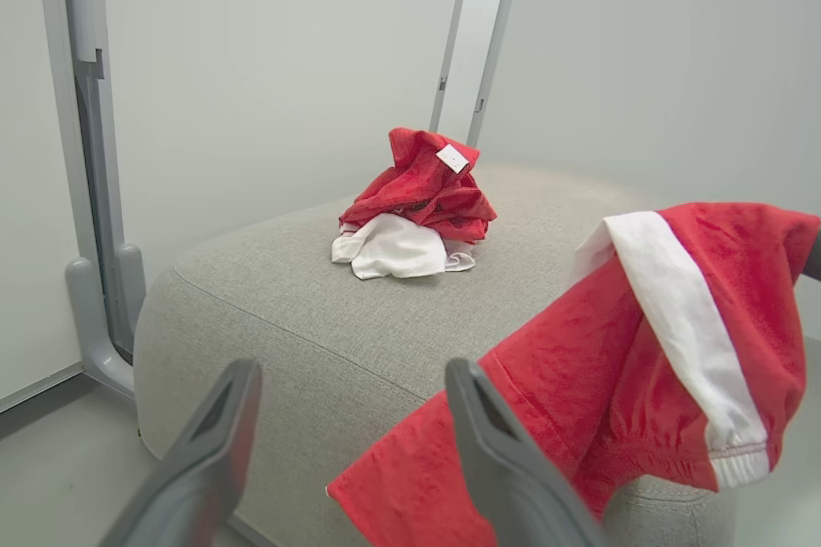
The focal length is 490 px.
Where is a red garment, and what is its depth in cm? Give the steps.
Position in the image: (421, 191)
Edge pixels: (416, 223), (428, 132)
Span in pixels = √((428 - 416)² + (223 - 132)²) = 92 px
True span ≈ 8.0 cm
Depth = focal length · true span / span in pixels = 490 · 8.0 / 92 = 42.6 cm
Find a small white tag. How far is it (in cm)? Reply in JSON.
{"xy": [447, 154], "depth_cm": 42.7}
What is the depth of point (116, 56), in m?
0.61
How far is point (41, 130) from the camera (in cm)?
56.5
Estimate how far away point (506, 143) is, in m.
1.40
